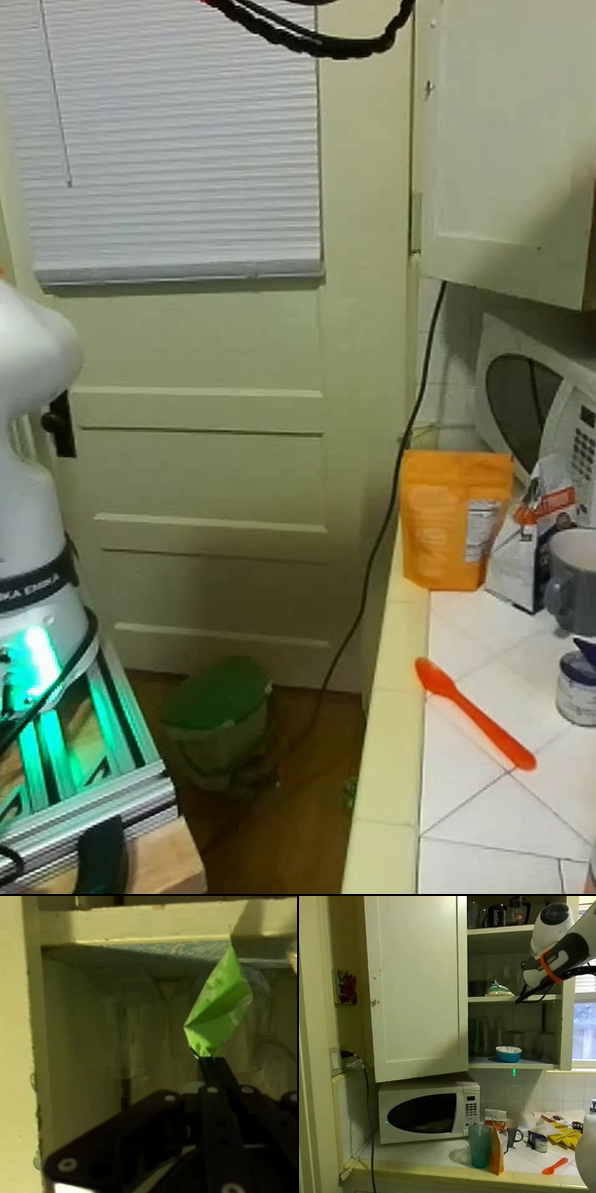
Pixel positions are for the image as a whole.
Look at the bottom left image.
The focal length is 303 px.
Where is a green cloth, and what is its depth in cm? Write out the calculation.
Pixel: (219, 1007)
Edge pixels: (195, 1056), (241, 966)
Apparent size = √((241 - 195)² + (1056 - 966)²) = 101 px
Actual size ≈ 5.4 cm
Distance from the camera = focal length × actual size / apparent size = 303 × 5.4 / 101 = 16.2 cm
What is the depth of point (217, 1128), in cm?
9.5
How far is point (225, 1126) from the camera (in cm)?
9.6
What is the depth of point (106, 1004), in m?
0.321
